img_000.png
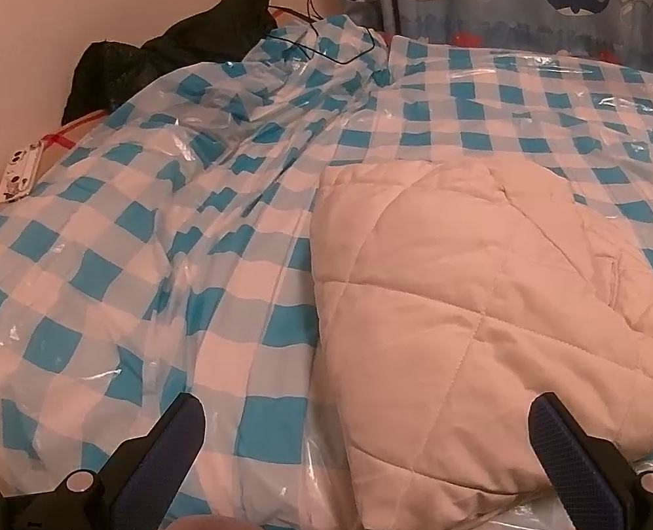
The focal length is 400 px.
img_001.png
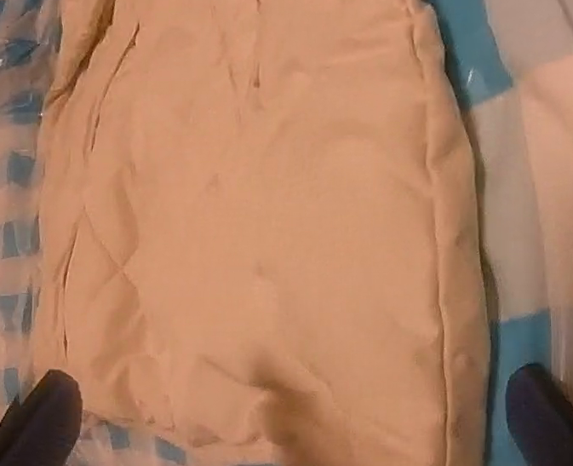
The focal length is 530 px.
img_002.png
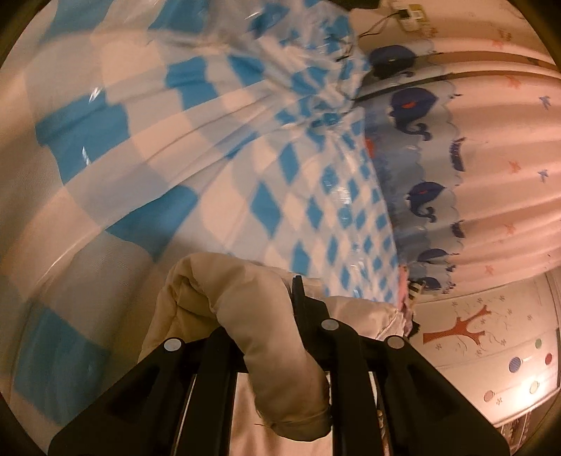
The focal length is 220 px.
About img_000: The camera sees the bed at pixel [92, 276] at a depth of 420 mm.
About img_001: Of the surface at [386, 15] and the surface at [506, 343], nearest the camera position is the surface at [506, 343].
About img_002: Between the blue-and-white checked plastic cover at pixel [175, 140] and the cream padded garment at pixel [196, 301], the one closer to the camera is the cream padded garment.
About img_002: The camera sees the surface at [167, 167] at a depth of 122 mm.
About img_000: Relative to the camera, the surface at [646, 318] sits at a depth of 217 mm.
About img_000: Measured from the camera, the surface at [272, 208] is 537 mm away.
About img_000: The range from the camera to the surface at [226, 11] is 734 mm.
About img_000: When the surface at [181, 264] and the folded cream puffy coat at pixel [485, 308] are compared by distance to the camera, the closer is the folded cream puffy coat at pixel [485, 308].
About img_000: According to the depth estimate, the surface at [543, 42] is 951 mm from the camera.
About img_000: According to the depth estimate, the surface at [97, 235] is 456 mm from the camera.
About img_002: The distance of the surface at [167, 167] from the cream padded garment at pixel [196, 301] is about 84 mm.
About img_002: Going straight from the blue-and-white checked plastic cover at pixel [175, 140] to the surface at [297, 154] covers 236 mm.
